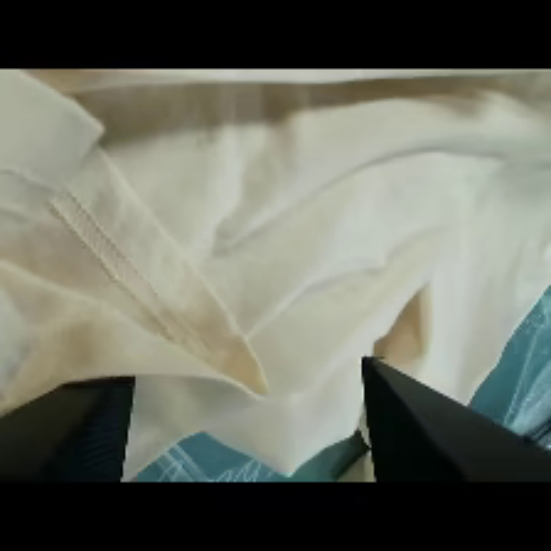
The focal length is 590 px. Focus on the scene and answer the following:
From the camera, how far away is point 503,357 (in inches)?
18.20

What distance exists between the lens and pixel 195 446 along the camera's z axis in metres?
0.25

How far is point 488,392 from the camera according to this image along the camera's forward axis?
47.7 centimetres

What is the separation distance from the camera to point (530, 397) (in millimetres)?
570

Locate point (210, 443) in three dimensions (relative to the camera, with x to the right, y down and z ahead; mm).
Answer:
(-20, 69, 255)

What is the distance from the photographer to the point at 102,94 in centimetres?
15.2

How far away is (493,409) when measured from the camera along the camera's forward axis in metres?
0.51

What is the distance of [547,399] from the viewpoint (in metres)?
0.61

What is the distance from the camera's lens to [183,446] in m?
0.24

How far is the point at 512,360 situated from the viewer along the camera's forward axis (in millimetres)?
482
